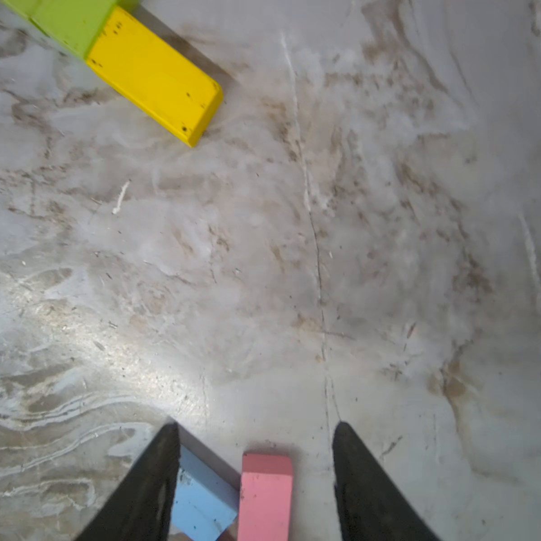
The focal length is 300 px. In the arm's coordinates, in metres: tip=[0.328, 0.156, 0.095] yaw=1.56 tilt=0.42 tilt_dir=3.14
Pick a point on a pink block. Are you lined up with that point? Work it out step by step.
Pink block: pixel (266, 496)
Going straight down, the gripper lands at: (259, 354)
Offset right in the picture ~ 0.004 m
Offset up in the picture ~ -0.070 m
Picture right, in the arm's axes = (cos(yaw), sin(yaw)) = (cos(1.56), sin(1.56)) = (0.011, 1.000)
Picture up, in the arm's axes = (-sin(yaw), cos(yaw)) = (-1.000, 0.011)
Move = offset right * picture right + offset up * picture up = 0.004 * (0.011, 1.000) + (-0.070) * (-1.000, 0.011) = (0.070, 0.003) m
Target = tip + move = (0.328, 0.156) + (0.070, 0.003) = (0.398, 0.159) m
Length of the move = sqrt(0.070**2 + 0.003**2) = 0.070 m
Lined up (within 0.02 m)? 0.070 >= 0.02, so no
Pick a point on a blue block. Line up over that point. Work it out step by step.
Blue block: pixel (203, 501)
Going straight down, the gripper lands at: (259, 354)
Offset right in the picture ~ -0.031 m
Offset up in the picture ~ -0.072 m
Picture right, in the arm's axes = (cos(yaw), sin(yaw)) = (cos(1.56), sin(1.56)) = (0.011, 1.000)
Picture up, in the arm's axes = (-sin(yaw), cos(yaw)) = (-1.000, 0.011)
Move = offset right * picture right + offset up * picture up = -0.031 * (0.011, 1.000) + (-0.072) * (-1.000, 0.011) = (0.072, -0.032) m
Target = tip + move = (0.328, 0.156) + (0.072, -0.032) = (0.400, 0.124) m
Length of the move = sqrt(0.072**2 + (-0.032)**2) = 0.079 m
Lined up to begin with (within 0.02 m)? 0.079 >= 0.02, so no
